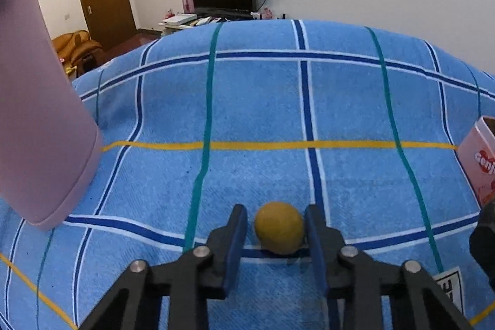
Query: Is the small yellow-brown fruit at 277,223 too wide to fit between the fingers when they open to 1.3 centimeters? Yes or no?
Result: Yes
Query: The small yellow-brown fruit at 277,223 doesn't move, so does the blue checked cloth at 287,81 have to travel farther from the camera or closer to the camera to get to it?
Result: Closer
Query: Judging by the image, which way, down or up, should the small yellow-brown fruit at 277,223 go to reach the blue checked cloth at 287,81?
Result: Up
